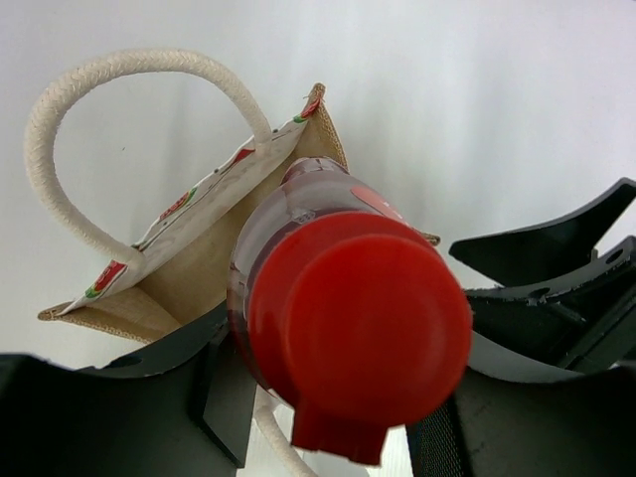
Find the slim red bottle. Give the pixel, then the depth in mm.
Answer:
(358, 344), 62 mm

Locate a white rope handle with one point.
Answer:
[42, 127]

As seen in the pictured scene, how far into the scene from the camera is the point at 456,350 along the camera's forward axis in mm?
65

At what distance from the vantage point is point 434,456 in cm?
8.8

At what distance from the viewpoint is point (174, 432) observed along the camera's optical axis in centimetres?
6.6

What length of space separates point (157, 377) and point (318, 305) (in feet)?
0.091

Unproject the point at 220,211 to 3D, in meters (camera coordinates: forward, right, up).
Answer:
(0.342, -0.091, 0.025)

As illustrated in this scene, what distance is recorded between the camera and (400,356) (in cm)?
6.3

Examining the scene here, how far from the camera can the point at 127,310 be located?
0.883 ft

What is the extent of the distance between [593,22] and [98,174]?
0.581 m

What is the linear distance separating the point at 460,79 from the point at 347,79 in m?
0.129

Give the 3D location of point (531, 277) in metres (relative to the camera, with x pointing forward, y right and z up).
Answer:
(0.274, 0.148, -0.027)

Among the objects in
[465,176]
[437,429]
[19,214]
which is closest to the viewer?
[437,429]

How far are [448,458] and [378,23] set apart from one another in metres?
0.443

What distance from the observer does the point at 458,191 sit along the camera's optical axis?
42.3 centimetres

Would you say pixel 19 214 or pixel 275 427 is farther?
pixel 19 214

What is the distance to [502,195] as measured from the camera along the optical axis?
1.411ft

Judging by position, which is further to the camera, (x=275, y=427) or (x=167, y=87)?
(x=167, y=87)

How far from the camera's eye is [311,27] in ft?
1.341
